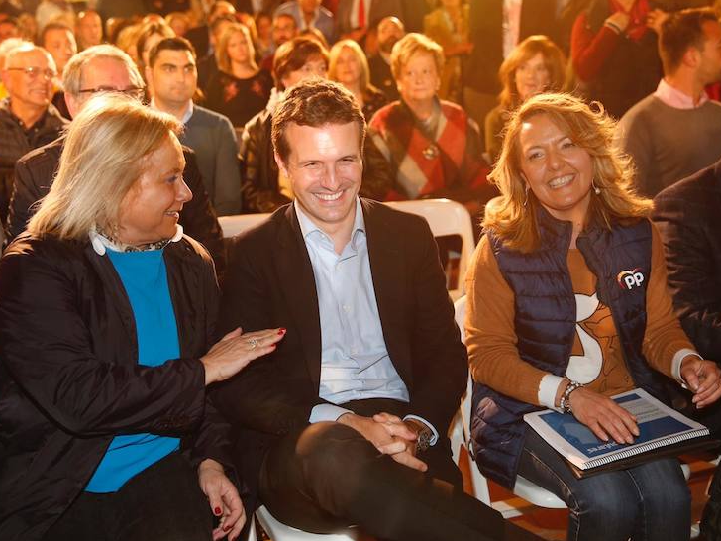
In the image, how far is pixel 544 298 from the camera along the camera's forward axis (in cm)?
229

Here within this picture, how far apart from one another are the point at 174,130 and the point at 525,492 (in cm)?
129

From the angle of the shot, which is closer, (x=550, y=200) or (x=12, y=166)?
(x=550, y=200)

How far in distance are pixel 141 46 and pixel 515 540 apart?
4135mm

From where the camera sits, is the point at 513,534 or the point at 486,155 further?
the point at 486,155

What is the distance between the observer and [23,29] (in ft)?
25.4

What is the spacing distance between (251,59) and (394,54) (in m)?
1.33

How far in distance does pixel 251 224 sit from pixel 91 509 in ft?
4.56

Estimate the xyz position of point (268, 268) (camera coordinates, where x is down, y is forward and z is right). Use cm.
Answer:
(-1, 218, -24)

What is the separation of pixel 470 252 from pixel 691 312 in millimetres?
846

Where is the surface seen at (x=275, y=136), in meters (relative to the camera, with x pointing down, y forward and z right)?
(-0.35, 2.23, -0.22)

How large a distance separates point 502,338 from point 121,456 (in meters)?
1.03

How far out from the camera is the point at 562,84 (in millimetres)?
4740

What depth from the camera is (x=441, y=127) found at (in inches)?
188

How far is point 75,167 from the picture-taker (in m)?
1.97

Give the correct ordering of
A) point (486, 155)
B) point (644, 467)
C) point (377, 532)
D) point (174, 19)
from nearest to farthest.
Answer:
point (377, 532), point (644, 467), point (486, 155), point (174, 19)

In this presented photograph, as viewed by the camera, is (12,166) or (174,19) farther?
(174,19)

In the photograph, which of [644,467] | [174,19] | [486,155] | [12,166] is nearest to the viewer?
[644,467]

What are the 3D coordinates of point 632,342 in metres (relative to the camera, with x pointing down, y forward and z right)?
(0.20, 2.35, 0.74)

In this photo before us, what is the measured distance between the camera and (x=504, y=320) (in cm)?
232

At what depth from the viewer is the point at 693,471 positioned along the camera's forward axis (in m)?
3.14

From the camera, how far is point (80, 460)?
6.10ft

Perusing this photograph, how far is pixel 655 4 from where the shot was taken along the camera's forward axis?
5.46m
